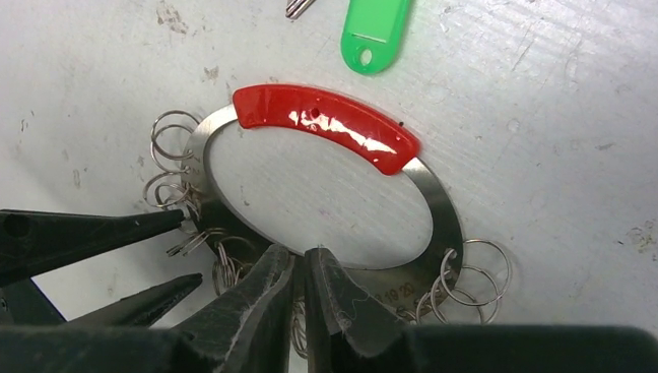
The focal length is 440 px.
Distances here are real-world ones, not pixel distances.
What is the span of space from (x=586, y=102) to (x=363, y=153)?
0.236 ft

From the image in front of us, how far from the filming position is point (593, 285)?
0.139m

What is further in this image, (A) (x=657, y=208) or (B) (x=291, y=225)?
(B) (x=291, y=225)

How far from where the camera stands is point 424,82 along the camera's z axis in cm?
15.3

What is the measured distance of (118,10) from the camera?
0.715 feet

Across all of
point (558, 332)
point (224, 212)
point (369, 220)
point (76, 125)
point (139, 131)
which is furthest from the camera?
point (76, 125)

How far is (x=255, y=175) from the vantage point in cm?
19.5

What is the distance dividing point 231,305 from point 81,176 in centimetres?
21.4

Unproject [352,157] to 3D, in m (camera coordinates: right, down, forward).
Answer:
(0.009, -0.011, 0.171)

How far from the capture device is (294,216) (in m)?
0.188

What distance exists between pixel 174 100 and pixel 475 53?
13.8cm

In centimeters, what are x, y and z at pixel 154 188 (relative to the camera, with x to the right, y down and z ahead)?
(-9.2, 0.1, 22.8)

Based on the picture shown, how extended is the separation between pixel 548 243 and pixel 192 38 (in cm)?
16.6

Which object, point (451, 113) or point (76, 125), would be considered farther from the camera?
point (76, 125)

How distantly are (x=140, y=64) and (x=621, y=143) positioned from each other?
0.670ft

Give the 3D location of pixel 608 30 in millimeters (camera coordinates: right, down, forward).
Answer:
(78, -43, 127)

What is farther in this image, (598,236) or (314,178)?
(314,178)

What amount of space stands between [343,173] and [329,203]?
0.014 meters

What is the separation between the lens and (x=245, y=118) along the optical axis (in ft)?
0.608

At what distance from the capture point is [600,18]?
5.02 inches

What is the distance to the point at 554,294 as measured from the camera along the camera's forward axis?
0.475 feet

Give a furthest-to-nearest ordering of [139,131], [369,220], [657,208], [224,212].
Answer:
[139,131], [224,212], [369,220], [657,208]

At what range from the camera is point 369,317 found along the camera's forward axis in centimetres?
8.3
